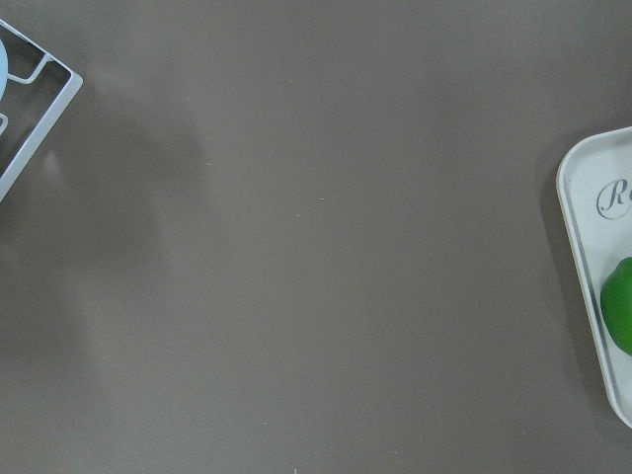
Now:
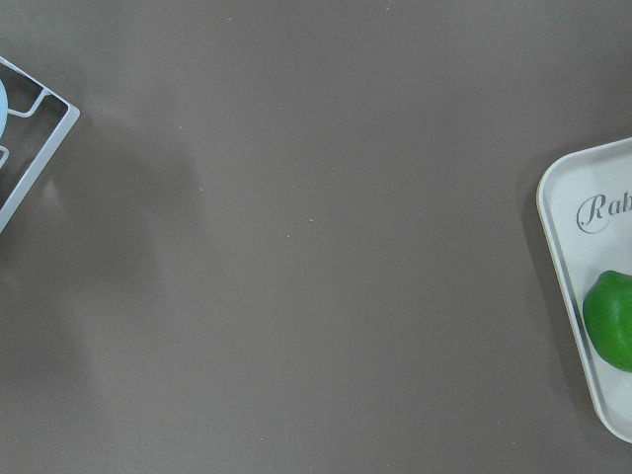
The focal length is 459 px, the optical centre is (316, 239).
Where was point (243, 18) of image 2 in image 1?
out of view
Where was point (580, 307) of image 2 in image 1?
[597, 294]
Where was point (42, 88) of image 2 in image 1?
[44, 53]
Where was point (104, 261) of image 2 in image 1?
[106, 236]
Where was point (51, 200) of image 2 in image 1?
[52, 172]
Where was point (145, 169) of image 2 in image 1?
[150, 141]
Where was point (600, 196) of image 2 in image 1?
[622, 180]
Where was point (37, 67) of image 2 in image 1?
[38, 32]
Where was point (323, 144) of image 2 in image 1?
[336, 120]
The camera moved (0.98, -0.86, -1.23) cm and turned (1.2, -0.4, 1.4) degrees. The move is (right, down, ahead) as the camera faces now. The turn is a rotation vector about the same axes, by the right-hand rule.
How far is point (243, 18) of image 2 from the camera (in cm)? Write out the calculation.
Same point in image 1: out of view, so can't triangulate
Estimated depth: about 36.3 cm
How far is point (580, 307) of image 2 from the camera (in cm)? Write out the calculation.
Same point in image 1: (597, 294)
Lens distortion: small
With the camera's turn undone = (597, 294) rotated by (-1.2, 0.4, -1.4) degrees = (604, 297)
Parallax in x = 604 - 580 = 24 px
Pixels from centre = 604 - 316 = 288 px
Depth = (focal length * move right - pixels from centre * move ahead) / parallax = (459 * 0.98 - 288 * (-1.23)) / 24 = (449.82 - (-354.24)) / 24 = 804.06 / 24 = 33.5 cm
